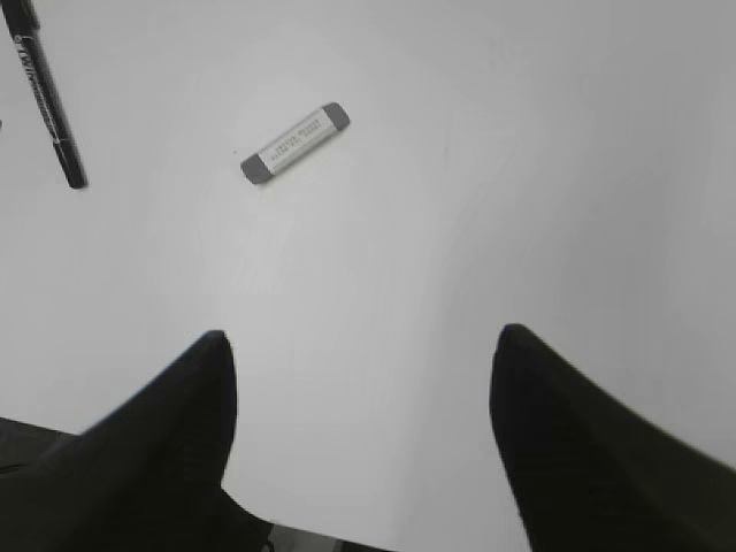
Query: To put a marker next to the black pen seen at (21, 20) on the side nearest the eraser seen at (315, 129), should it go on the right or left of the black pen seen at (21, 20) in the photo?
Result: right
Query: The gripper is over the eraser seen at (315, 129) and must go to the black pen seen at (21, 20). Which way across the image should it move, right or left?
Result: left
